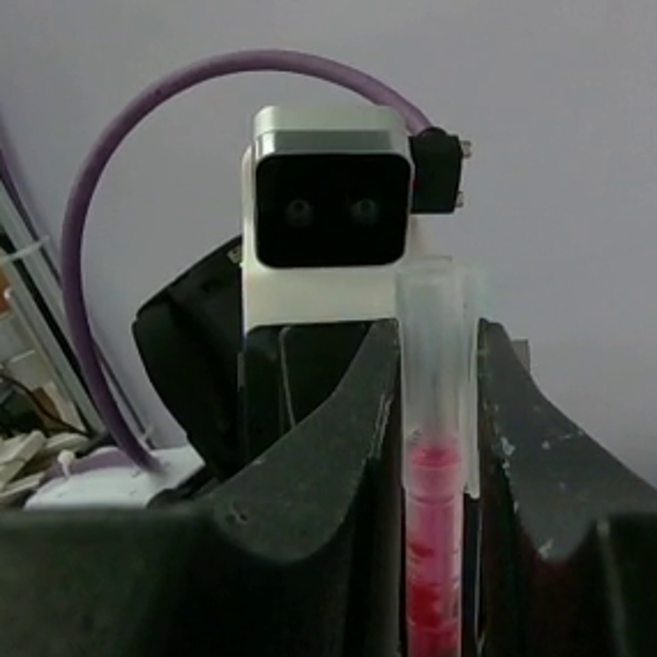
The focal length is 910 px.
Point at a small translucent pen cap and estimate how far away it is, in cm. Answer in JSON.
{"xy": [436, 287], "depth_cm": 14.1}
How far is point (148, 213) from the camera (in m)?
0.676
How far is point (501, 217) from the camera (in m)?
0.662
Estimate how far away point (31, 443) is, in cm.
125.0
